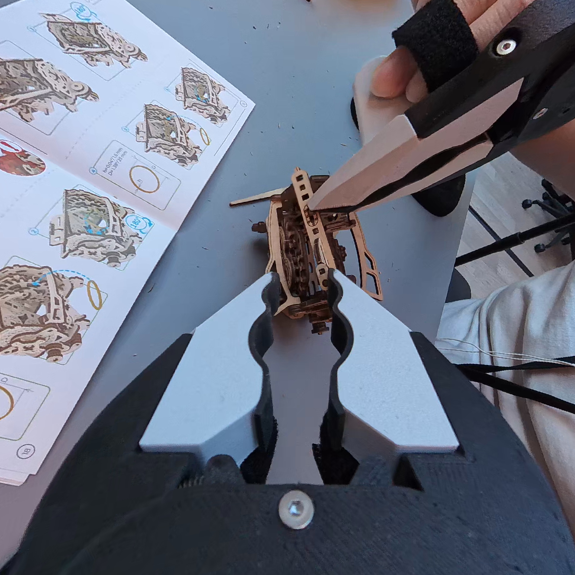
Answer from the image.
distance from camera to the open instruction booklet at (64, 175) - 7 inches
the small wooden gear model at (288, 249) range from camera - 7 inches
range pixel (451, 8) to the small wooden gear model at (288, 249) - 5 inches
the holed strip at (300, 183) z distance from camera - 7 inches
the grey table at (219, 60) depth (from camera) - 11 inches
